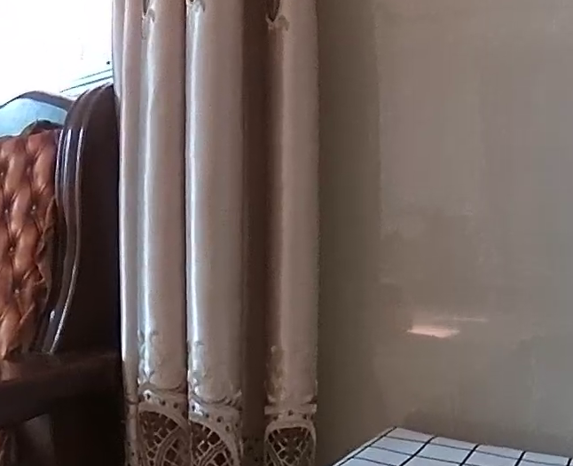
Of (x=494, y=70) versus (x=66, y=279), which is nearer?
(x=494, y=70)

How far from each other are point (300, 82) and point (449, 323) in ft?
0.950

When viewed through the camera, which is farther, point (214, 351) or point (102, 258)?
point (102, 258)

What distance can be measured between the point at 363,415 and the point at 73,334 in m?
0.339

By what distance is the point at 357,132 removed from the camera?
0.731 meters

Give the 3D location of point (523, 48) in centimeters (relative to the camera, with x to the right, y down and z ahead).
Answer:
(24.2, -20.0, 64.2)

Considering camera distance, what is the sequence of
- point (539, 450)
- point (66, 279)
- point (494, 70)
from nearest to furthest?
1. point (539, 450)
2. point (494, 70)
3. point (66, 279)

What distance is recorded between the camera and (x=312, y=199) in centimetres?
68.7

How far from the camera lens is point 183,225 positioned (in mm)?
656

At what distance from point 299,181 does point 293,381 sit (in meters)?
0.204

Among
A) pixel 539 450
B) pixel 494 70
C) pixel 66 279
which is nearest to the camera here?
pixel 539 450

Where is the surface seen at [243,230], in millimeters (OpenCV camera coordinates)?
(-42, -3, 660)

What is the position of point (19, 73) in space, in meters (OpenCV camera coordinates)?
(-0.536, -0.353, 1.276)

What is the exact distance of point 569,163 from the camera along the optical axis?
2.024ft

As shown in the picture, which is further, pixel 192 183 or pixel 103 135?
pixel 103 135

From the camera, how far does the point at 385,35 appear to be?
0.718 meters

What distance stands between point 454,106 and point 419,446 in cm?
34.9

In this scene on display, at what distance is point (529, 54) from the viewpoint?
640mm

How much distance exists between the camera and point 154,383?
25.63 inches

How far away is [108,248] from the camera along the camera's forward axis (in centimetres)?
74.5

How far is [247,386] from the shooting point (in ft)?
2.181

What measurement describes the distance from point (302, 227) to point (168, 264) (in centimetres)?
14.1

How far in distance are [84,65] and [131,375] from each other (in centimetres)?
70.3
